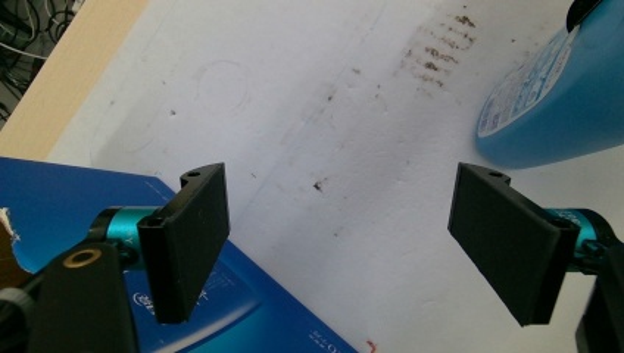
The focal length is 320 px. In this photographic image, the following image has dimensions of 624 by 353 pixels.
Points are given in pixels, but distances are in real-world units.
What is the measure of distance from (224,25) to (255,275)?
8.97 inches

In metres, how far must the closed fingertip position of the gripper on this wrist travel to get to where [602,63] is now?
0.11

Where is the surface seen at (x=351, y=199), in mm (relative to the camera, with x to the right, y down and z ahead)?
(32, 19, 265)

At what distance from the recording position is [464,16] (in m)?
0.26

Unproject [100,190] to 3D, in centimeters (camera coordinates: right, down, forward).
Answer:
(-14.3, 0.9, 21.5)

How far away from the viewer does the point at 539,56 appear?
7.22 inches

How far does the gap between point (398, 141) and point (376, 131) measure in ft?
0.07

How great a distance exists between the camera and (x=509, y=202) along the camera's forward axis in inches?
3.05

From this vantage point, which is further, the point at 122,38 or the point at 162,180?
the point at 122,38

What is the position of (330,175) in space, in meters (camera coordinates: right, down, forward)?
(0.015, -0.001, 0.270)

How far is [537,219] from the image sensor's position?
6.9 centimetres

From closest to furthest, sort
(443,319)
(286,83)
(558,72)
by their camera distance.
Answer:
1. (558,72)
2. (443,319)
3. (286,83)

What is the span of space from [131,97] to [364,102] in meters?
0.23

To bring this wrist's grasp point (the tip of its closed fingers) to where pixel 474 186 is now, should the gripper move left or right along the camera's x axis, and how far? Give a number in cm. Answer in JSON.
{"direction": "right", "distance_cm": 3.8}

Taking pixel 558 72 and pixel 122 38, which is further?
pixel 122 38

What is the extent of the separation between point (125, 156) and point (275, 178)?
0.15 metres

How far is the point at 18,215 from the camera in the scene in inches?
5.79

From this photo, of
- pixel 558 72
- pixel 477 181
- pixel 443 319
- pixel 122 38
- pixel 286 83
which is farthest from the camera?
pixel 122 38

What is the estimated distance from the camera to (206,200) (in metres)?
0.09

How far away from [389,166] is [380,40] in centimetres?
10.8

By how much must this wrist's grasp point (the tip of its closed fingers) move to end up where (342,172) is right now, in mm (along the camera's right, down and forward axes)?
(15, -11, 155)

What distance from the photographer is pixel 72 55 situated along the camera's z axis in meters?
0.35

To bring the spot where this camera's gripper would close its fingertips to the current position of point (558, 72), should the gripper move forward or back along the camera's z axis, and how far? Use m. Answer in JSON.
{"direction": "forward", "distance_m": 0.032}

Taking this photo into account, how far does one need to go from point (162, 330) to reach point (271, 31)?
252 mm

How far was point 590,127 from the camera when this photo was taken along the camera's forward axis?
0.14 metres

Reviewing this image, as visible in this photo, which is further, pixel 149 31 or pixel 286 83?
pixel 149 31

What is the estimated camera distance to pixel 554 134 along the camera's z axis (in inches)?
6.21
